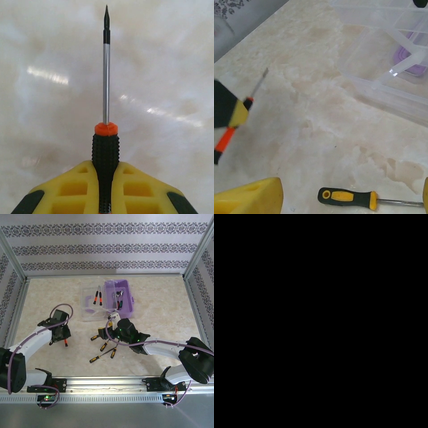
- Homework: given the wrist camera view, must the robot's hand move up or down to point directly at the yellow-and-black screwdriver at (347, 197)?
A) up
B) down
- B
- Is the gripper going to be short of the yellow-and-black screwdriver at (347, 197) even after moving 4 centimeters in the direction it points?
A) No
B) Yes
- B
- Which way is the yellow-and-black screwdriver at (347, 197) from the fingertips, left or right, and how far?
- left 0.5 centimeters
